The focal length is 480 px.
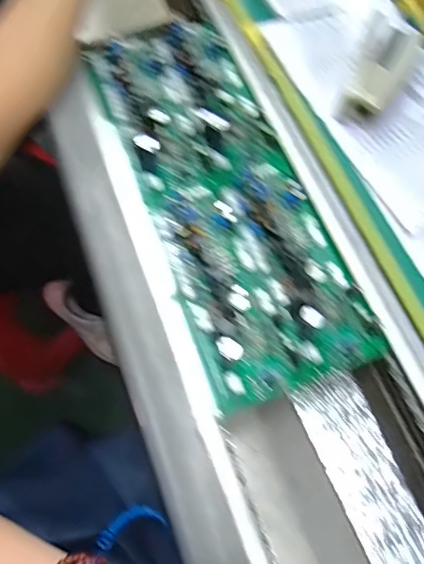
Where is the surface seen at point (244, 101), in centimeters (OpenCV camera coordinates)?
(2.9, -15.9, 41.9)

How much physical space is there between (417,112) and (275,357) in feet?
0.820

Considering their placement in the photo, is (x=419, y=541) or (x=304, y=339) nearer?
(x=304, y=339)

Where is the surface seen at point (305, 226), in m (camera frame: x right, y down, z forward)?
(0.074, -0.044, 0.373)

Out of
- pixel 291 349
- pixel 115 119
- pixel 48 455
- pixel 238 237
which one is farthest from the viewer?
pixel 48 455

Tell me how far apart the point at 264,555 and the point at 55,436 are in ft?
0.946

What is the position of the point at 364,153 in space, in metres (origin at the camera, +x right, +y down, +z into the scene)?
(0.127, -0.107, 0.397)

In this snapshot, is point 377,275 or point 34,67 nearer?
point 377,275

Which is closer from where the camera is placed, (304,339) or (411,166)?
(304,339)

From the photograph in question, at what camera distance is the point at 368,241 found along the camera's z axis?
0.367 m

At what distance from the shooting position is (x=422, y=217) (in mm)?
370

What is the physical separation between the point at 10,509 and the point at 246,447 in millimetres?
208

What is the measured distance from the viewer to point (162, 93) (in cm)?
42.3

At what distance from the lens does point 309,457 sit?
1.306 feet

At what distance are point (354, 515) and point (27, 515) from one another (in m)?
0.274

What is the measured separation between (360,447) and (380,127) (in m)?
0.276

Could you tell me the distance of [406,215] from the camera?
37.0 centimetres

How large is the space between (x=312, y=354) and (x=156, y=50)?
12.35 inches

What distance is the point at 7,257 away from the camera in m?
0.701

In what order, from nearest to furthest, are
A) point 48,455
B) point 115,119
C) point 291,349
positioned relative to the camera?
point 291,349 < point 115,119 < point 48,455

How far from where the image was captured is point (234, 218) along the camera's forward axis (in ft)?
1.226

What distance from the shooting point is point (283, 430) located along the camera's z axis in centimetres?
41.3

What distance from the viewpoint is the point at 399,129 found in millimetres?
403
